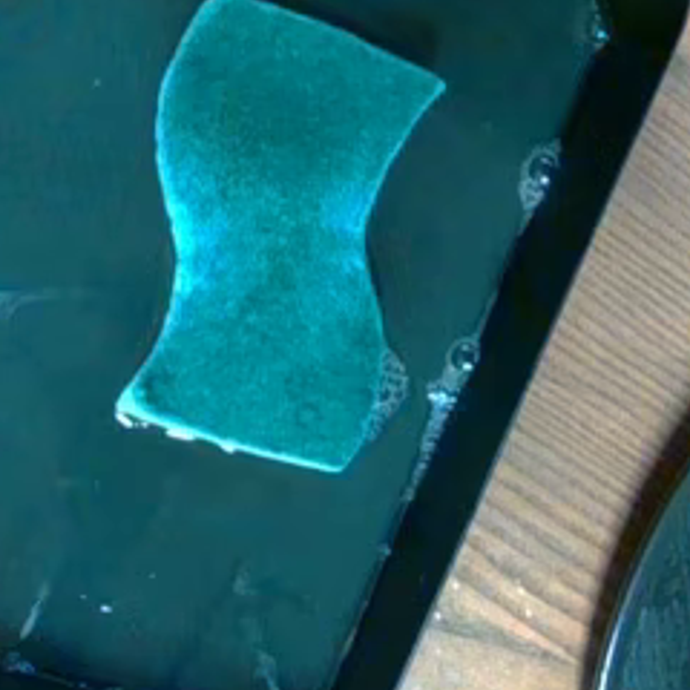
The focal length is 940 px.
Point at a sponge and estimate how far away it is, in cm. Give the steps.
Pixel: (297, 104)
Endpoints: (233, 447), (314, 21)
Size in the image = √((314 − 233)² + (447 − 21)²) = 434 px
Physical size ≈ 11.4 cm
Depth = focal length × physical size ÷ size in the image = 940 × 11.4 ÷ 434 = 24.7 cm
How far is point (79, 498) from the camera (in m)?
0.278
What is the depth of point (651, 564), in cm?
30.6
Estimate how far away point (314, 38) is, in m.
0.243
